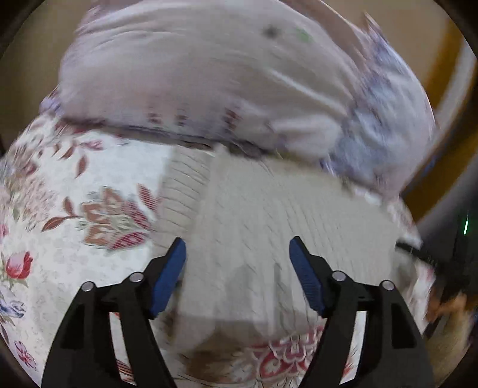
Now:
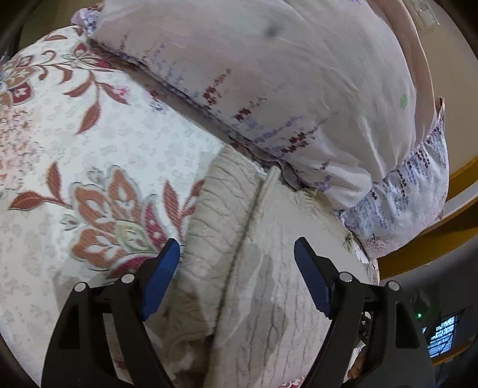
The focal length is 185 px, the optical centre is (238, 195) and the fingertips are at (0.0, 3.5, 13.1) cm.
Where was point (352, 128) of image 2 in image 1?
[271, 85]
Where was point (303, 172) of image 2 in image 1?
[259, 140]
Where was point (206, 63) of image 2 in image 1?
[138, 99]
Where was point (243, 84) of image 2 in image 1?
[168, 100]
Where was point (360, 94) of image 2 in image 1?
[252, 54]
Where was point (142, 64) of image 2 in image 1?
[103, 120]
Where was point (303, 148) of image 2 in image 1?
[240, 121]
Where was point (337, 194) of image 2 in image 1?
[304, 146]
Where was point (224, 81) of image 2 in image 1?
[159, 104]
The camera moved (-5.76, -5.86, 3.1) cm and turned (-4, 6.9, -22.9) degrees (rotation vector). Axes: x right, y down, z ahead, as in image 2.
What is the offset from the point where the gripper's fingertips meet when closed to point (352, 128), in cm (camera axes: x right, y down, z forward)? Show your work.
Match in image 1: (271, 85)
Lens distortion: too large to triangulate
Depth by eye ~ 16.7 cm
Right of the camera ~ 12.8 cm
Down from the camera ~ -7.5 cm
Offset = (right, down, depth) - fingertips = (12.8, -7.5, 16.7) - (0.0, 3.5, 13.1) = (12.8, -11.0, 3.6) cm
Is that point where the fingertips would close? no
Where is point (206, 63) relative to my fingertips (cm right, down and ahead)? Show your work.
Match in image 1: (138, 99)
Lens distortion: too large to triangulate
Depth by eye ~ 13.0 cm
Right of the camera ~ -2.8 cm
Down from the camera ~ -11.7 cm
Offset = (right, down, depth) - fingertips = (-2.8, -11.7, 13.0) - (0.0, 3.5, 13.1) = (-2.8, -15.2, -0.1) cm
Is that point where the fingertips would close? no
